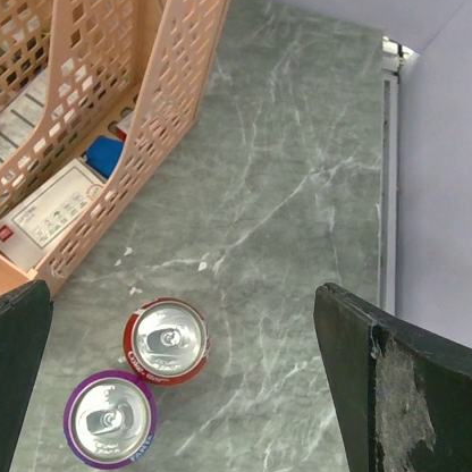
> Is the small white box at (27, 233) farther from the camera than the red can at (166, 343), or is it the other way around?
the small white box
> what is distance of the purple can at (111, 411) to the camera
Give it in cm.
29.8 cm
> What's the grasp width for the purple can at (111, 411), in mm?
62 mm
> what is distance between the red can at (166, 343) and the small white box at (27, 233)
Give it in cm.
17.5 cm
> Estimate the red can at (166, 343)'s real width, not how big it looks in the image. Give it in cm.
6.1 cm
